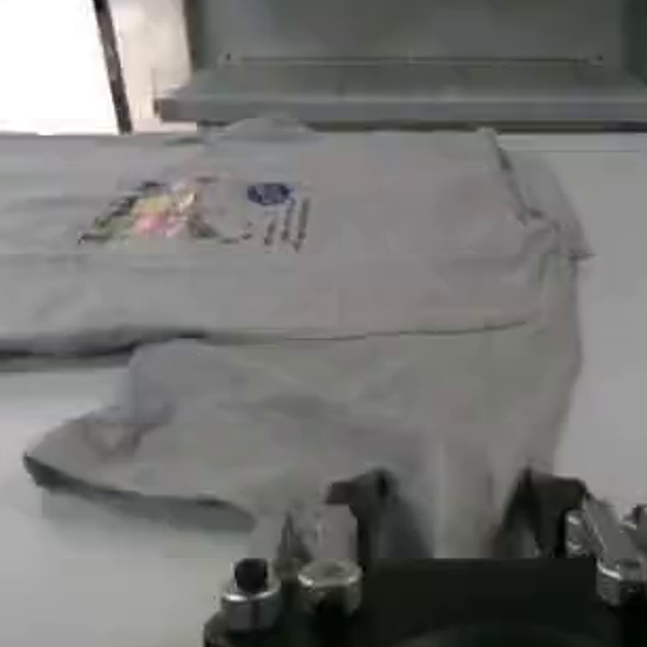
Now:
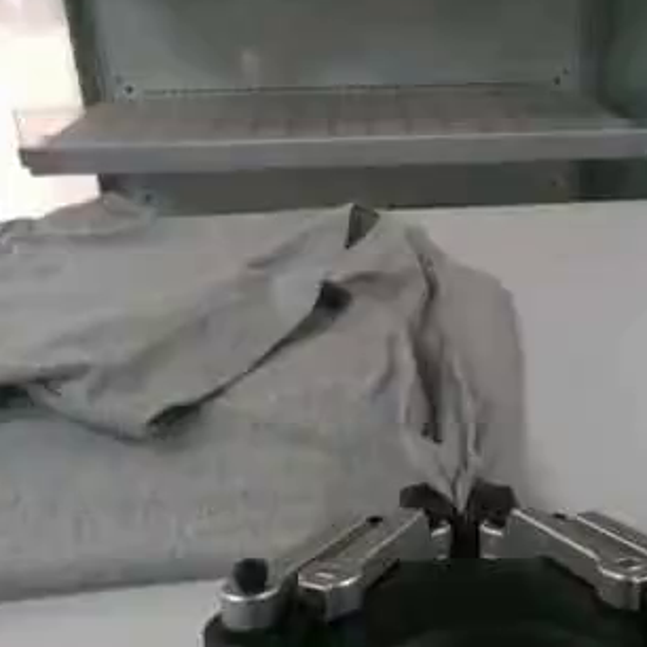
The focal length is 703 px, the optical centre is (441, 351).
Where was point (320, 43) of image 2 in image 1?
[393, 20]
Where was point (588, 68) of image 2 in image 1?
[628, 47]
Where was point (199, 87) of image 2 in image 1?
[287, 57]
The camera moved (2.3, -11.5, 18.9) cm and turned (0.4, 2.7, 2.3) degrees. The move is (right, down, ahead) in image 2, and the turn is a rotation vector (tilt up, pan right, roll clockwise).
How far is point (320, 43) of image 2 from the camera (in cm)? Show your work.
In image 1: (393, 20)
Lens distortion: small
With the camera's turn undone = (393, 20) rotated by (-0.4, -2.7, -2.3) degrees = (347, 27)
Disparity in x = 347 − 320 = 27 px
Pixels from centre = 347 − 441 = -94 px
Depth = (focal length × move right − pixels from centre × move ahead) / disparity = (703 × 2.3 − (-94) × 18.9) / 27 = (1616.9 − (-1776.6)) / 27 = 3393.5 / 27 = 125.7 cm
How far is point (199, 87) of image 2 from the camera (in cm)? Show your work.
In image 1: (287, 57)
Lens distortion: small
With the camera's turn undone = (287, 57) rotated by (-0.4, -2.7, -2.3) degrees = (241, 66)
Disparity in x = 241 − 199 = 42 px
Pixels from centre = 241 − 441 = -200 px
Depth = (focal length × move right − pixels from centre × move ahead) / disparity = (703 × 2.3 − (-200) × 18.9) / 42 = (1616.9 − (-3780)) / 42 = 5396.9 / 42 = 128.5 cm
